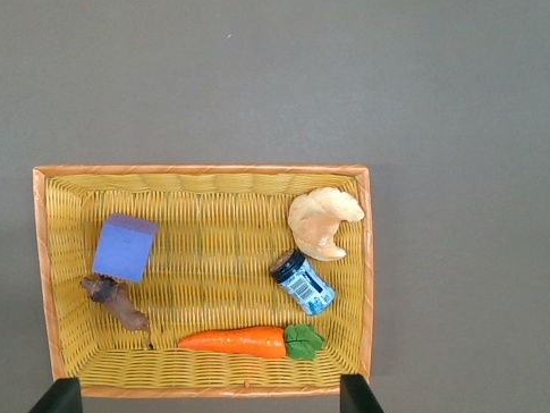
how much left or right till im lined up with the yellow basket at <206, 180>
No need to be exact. Roughly 0.03 m left for the yellow basket at <206, 180>.
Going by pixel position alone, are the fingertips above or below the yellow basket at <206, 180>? In the shot, the fingertips are below the yellow basket at <206, 180>.
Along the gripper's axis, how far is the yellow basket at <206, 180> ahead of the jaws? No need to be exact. I'd say 0.38 m.
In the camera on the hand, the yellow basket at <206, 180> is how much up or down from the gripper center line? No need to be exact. Moving 0.07 m up aligns it.
